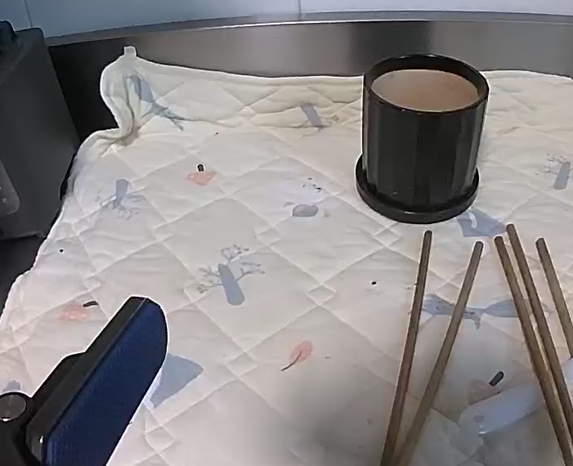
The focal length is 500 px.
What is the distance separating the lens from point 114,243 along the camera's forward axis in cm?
43.9

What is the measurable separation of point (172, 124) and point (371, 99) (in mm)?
261

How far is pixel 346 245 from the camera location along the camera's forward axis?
16.32 inches

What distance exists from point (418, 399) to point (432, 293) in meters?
0.091

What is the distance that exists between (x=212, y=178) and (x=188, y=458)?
27.4cm

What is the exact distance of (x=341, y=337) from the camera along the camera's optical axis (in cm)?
35.2

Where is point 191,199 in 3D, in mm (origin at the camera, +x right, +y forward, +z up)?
(-90, 471, 30)

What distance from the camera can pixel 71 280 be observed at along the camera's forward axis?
0.410 meters

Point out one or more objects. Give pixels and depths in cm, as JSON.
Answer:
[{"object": "spoon", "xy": [521, 401], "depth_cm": 29.4}]

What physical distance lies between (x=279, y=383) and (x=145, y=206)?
22.5cm

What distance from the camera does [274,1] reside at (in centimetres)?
49.0

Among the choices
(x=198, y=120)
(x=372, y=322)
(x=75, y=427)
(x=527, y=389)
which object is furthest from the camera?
(x=198, y=120)

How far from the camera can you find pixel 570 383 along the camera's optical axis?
0.969 feet

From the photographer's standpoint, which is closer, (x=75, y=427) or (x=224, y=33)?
(x=75, y=427)

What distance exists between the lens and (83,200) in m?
0.480

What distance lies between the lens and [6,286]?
1.384 ft

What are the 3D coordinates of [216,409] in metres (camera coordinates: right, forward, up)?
(-0.050, 0.321, -0.119)

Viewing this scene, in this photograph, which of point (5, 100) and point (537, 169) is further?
point (537, 169)
